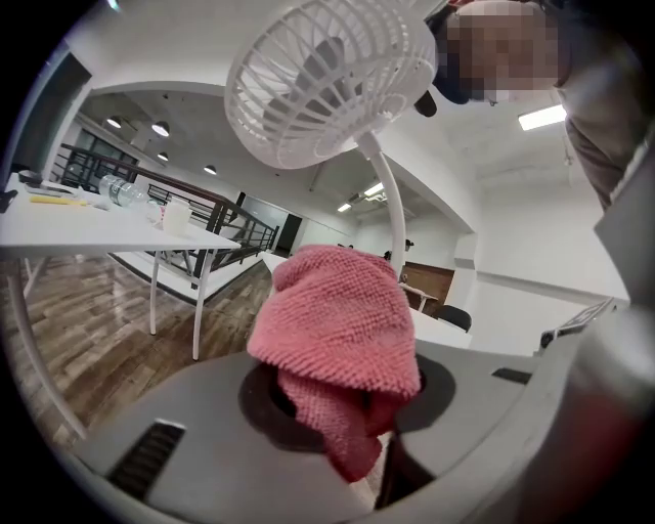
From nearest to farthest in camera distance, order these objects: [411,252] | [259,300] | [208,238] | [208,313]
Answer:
[208,238] < [208,313] < [259,300] < [411,252]

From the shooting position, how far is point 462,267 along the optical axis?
2.385 meters

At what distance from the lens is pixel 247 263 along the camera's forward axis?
278.9cm

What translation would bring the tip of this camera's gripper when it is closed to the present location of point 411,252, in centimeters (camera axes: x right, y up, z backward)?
(185.3, 12.2, -371.6)

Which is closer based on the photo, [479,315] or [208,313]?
[208,313]

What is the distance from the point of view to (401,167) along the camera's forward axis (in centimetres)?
159.4

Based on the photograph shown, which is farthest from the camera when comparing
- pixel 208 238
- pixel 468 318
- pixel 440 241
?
pixel 440 241

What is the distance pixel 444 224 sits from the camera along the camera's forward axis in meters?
3.143

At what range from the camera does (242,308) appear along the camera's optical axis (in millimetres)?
1365

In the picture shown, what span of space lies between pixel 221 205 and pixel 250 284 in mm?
1355

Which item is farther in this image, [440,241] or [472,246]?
[440,241]

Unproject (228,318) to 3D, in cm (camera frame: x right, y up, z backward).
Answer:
(-96.8, -55.3, -110.0)

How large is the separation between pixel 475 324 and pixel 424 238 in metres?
2.300

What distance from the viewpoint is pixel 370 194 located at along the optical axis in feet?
12.943

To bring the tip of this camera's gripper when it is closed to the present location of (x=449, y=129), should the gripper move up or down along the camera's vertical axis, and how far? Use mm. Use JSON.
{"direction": "up", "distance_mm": 2110}

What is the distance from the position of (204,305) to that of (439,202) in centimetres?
299.7

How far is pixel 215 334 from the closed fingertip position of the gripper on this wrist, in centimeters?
128.6

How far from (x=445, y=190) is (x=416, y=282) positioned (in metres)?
2.240

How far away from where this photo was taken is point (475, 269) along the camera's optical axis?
2120mm

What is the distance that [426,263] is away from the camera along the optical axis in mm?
3309

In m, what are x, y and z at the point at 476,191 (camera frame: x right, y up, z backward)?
(2.451, 1.144, -2.128)

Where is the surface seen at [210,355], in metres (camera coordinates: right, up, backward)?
(-0.793, -0.614, -0.668)

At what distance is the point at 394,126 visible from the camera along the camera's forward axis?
1.521m

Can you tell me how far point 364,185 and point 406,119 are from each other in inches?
122.68

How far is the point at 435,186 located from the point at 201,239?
2.362m

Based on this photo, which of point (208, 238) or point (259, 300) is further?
point (259, 300)

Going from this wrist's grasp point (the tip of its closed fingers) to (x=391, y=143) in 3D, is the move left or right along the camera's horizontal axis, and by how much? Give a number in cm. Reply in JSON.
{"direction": "right", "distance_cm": 58.0}
